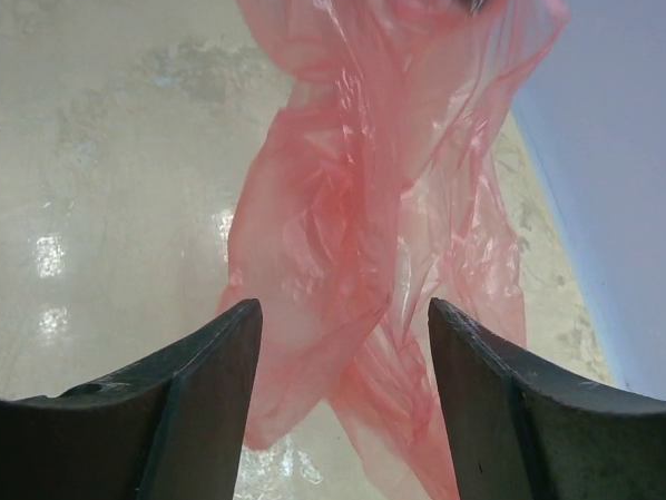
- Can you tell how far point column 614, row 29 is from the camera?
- The depth is 19.3 inches.
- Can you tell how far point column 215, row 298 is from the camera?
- The depth is 16.2 inches.
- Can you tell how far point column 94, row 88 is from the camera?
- The depth is 17.6 inches.
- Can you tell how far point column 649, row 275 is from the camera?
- The depth is 19.1 inches.
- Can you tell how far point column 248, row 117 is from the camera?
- The depth is 19.1 inches.
